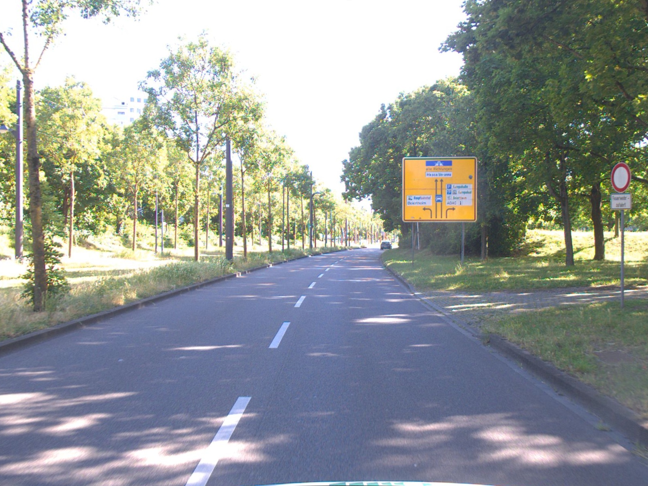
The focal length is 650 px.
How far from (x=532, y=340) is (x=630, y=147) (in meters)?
22.2

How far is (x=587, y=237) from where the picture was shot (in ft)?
139

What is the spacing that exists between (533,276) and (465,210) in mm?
9068

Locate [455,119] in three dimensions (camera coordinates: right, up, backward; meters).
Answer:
(7.81, 6.98, -38.45)

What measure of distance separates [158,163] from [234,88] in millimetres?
24184

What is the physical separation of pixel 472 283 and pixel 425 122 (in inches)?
1333

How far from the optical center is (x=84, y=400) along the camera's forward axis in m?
6.27

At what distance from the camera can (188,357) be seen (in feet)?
28.2

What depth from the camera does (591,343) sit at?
8.66 metres

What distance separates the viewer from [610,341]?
8840 millimetres

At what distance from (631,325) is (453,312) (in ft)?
15.9

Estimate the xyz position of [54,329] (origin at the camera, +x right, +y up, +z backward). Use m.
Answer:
(-4.05, -1.24, -10.01)

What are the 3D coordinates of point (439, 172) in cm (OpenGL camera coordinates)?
(552, 321, -3116)

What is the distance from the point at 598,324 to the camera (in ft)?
33.9

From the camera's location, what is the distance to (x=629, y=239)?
134 ft

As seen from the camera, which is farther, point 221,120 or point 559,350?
point 221,120

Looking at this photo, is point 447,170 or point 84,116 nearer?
point 447,170

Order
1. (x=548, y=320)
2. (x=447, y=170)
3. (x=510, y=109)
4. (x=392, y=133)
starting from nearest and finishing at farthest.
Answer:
(x=548, y=320) → (x=510, y=109) → (x=447, y=170) → (x=392, y=133)

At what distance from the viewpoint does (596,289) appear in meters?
18.5

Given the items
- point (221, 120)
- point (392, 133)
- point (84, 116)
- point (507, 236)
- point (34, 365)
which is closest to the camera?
point (34, 365)

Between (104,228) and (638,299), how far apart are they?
61.7 m

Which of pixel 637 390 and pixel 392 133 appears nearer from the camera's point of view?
pixel 637 390

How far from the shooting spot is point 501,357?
8798mm
